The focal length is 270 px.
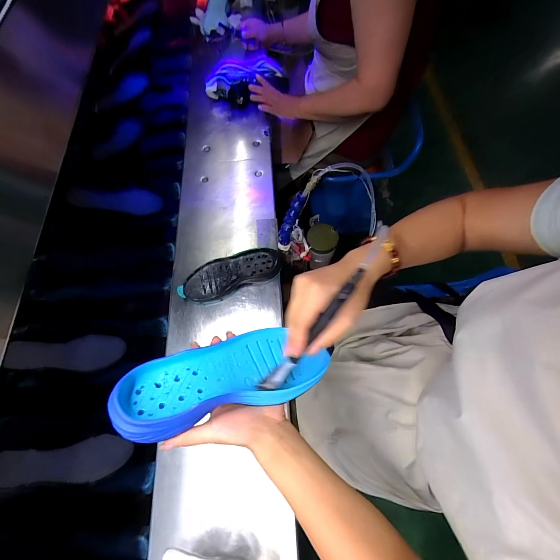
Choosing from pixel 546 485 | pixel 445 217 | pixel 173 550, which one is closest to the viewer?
pixel 546 485

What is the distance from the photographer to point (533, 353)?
0.179 meters

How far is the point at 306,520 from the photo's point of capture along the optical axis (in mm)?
264

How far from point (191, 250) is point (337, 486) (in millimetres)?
509

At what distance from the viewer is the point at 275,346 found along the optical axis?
355 mm

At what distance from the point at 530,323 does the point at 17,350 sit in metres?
0.754

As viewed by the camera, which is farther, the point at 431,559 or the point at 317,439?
the point at 317,439

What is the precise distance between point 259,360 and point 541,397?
0.252m

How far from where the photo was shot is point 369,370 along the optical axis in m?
0.418

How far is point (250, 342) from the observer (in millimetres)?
350

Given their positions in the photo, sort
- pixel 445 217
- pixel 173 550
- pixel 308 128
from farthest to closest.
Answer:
pixel 308 128 > pixel 173 550 > pixel 445 217

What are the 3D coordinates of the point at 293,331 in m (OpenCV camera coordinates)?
(0.014, 0.051, 0.275)

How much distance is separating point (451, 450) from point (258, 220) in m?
0.549

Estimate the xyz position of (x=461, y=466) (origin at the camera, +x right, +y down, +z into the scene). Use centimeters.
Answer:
(13.9, 14.3, 21.0)

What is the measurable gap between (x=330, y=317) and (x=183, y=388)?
17.5 centimetres

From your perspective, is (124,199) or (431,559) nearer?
(431,559)

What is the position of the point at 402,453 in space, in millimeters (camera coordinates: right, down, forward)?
(159, 225, 356)

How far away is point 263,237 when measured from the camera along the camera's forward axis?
625 mm

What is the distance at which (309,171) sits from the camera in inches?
37.27

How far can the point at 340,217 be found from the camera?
1146 mm

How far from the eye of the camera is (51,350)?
54.3 centimetres

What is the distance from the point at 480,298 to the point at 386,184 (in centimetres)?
143.3

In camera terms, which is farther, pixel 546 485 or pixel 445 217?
pixel 445 217
